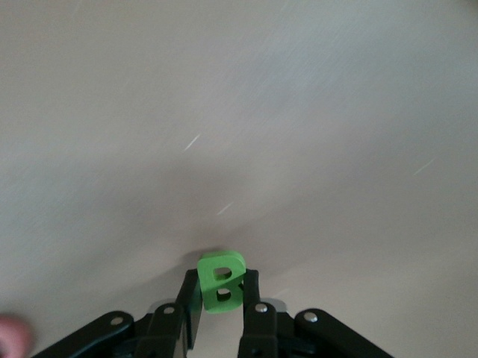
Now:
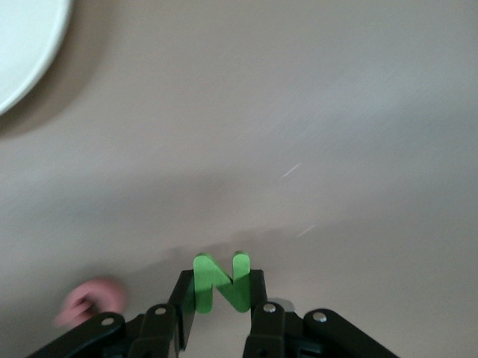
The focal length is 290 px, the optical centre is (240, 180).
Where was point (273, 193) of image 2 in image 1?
[173, 180]
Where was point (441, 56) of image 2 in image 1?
out of view
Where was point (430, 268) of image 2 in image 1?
[365, 226]
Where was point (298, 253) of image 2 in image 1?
[217, 240]
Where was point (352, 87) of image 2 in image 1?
[238, 37]
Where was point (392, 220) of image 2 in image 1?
[315, 182]
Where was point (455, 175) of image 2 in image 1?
[375, 119]
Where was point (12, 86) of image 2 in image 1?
out of view
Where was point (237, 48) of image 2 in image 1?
[85, 12]
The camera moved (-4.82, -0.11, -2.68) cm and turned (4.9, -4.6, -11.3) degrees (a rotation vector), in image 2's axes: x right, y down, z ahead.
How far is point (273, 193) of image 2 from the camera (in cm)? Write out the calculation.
In image 1: (173, 180)
Lens distortion: small
Corrected for the turn = (173, 180) rotated by (-4.9, 4.6, 11.3) degrees = (196, 194)
Disparity in x = 196 − 273 = -77 px
Pixels from centre = 196 − 240 = -44 px
Depth = (focal length × move right − pixels from centre × move ahead) / disparity = (290 × (-4.82) − (-44) × (-2.68)) / (-77) = (-1397.8 − 117.92) / (-77) = -1515.72 / (-77) = 19.7 cm
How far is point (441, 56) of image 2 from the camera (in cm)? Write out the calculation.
In image 1: out of view, so can't triangulate
Estimated depth ≈ 19.1 cm
